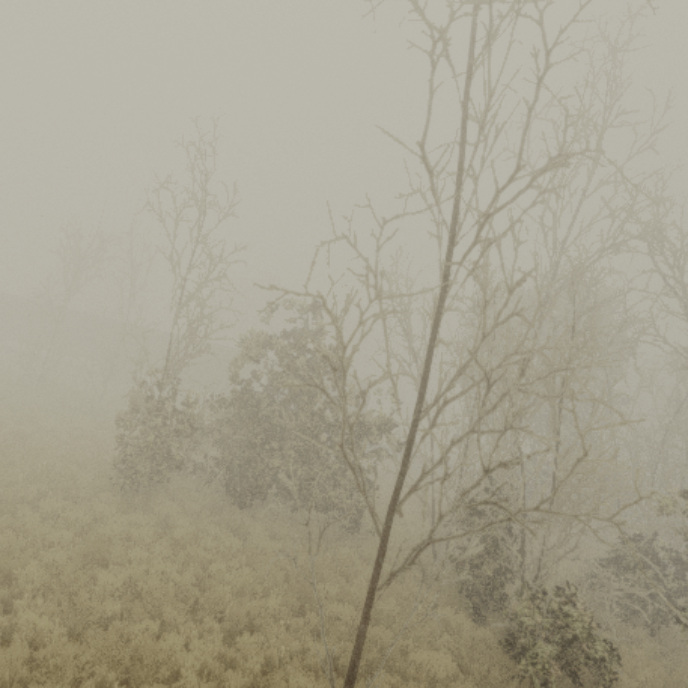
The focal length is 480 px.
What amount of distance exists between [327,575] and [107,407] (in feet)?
68.5

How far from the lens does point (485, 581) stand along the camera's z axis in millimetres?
12615

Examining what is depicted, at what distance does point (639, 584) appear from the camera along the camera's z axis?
49.4 ft

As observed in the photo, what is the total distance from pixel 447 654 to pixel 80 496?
33.1 feet

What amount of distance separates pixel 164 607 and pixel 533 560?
25.2ft

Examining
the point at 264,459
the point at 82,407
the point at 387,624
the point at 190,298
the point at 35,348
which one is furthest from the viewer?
the point at 35,348

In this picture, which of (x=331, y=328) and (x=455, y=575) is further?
(x=331, y=328)

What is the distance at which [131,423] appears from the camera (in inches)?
570

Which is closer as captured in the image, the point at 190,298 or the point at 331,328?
the point at 190,298

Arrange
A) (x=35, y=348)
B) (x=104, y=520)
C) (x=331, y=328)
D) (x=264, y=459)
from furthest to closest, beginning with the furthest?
(x=331, y=328)
(x=35, y=348)
(x=264, y=459)
(x=104, y=520)

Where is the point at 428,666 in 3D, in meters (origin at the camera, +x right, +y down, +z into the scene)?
(1.45, 5.76, 9.53)

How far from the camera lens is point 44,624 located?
7.41 metres

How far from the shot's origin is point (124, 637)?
7.41 metres

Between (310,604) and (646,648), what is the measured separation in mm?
8443

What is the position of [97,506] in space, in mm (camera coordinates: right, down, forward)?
(-6360, 4116, 12268)

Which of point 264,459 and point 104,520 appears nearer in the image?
point 104,520

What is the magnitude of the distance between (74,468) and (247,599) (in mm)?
7842

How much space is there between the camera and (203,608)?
9666mm

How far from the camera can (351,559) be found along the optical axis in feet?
46.4

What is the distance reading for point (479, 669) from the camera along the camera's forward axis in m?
9.84

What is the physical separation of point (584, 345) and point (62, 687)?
11.1 meters

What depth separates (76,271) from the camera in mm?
26654
